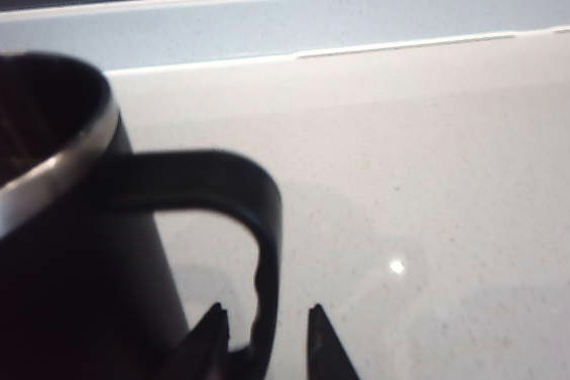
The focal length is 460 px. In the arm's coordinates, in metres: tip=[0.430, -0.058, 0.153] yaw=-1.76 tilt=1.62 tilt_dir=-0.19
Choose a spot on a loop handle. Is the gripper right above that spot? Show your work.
Loop handle: pixel (262, 215)
Going straight down, the gripper lands at: (270, 322)
Error right in the picture ≈ 0.001 m
Error up in the picture ≈ -0.001 m
Picture right, in the arm's axes = (cos(yaw), sin(yaw)) = (cos(-1.76), sin(-1.76)) = (-0.188, -0.982)
Picture up, in the arm's axes = (-sin(yaw), cos(yaw)) = (0.982, -0.188)
Move = error right × picture right + error up × picture up = 0.001 × (-0.188, -0.982) + (-0.001) × (0.982, -0.188) = (-0.001, -0.001) m
New position = tip + move = (0.430, -0.058) + (-0.001, -0.001) = (0.429, -0.059) m
Distance to move = √((-0.001)² + (-0.001)²) = 0.001 m
Lined up (within 0.02 m)? 0.001 < 0.02, so yes
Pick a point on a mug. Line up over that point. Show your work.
Mug: pixel (54, 237)
Going straight down, the gripper lands at: (270, 322)
Error right in the picture ≈ -0.032 m
Error up in the picture ≈ -0.009 m (as if seen from straight overhead; perspective puts the point's pixel above the landing spot)
Picture right, in the arm's axes = (cos(yaw), sin(yaw)) = (cos(-1.76), sin(-1.76)) = (-0.188, -0.982)
Picture up, in the arm's axes = (-sin(yaw), cos(yaw)) = (0.982, -0.188)
Move = error right × picture right + error up × picture up = -0.032 × (-0.188, -0.982) + (-0.009) × (0.982, -0.188) = (-0.003, 0.033) m
New position = tip + move = (0.430, -0.058) + (-0.003, 0.033) = (0.427, -0.025) m
Distance to move = √((-0.003)² + 0.033²) = 0.033 m
Lined up already (within 0.02 m)? 0.033 ≥ 0.02, so no
